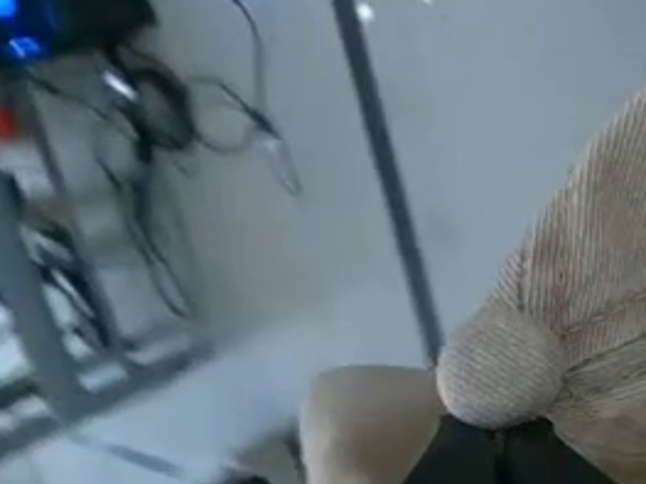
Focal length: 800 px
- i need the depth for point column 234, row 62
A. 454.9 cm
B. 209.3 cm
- B. 209.3 cm
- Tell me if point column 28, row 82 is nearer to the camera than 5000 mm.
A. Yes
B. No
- A. Yes
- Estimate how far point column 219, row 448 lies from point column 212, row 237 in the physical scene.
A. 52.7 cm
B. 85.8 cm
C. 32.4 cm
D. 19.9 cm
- B. 85.8 cm
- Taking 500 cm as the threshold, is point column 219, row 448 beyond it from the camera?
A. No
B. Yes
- A. No
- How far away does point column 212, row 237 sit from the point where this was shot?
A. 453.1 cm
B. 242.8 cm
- B. 242.8 cm
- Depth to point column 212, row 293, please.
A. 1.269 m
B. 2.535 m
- B. 2.535 m
